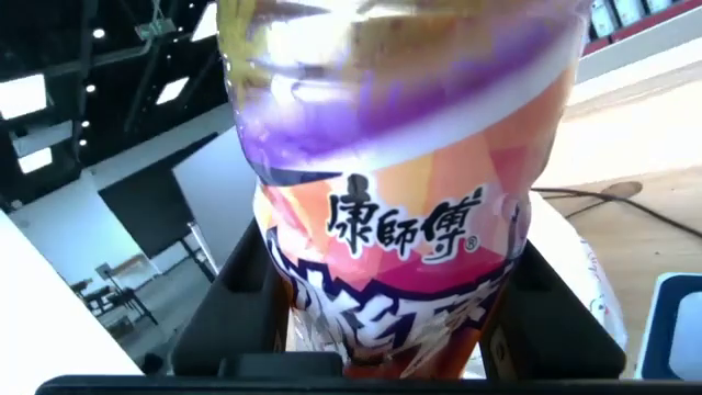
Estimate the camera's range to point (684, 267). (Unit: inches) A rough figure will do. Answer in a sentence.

The range from the camera to point (684, 267) is 14in.

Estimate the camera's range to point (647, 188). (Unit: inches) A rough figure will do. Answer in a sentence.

The range from the camera to point (647, 188) is 19in.

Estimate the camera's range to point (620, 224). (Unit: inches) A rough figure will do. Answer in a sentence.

The range from the camera to point (620, 224) is 18in.

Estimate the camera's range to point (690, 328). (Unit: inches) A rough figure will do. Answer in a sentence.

The range from the camera to point (690, 328) is 10in.

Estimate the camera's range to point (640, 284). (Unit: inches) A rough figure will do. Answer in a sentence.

The range from the camera to point (640, 284) is 14in.

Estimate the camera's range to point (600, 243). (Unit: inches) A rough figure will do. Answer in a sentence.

The range from the camera to point (600, 243) is 18in.

